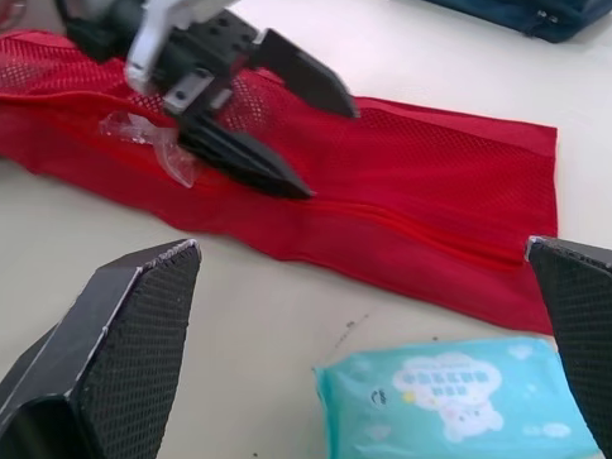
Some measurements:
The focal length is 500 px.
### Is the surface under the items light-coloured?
Yes, the surface is white or off-white.

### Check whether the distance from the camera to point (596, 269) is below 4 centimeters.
No

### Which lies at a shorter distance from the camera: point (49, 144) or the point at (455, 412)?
point at (455, 412)

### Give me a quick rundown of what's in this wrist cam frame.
A red mesh pouch with a zipper lies across a white surface, with a second, black-fingered gripper reaching over it near a bit of clear plastic. A light blue packet with a white cartoon animal is at the bottom, and part of a dark blue item shows at the top right. Two black textured jaws come in from the left and right edges.

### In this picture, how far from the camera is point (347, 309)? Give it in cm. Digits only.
23.2

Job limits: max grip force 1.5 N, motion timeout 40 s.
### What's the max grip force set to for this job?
The max grip force is 1.5 N.

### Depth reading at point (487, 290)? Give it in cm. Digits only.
23.3

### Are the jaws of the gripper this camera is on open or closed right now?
Open, jaws wide apart.

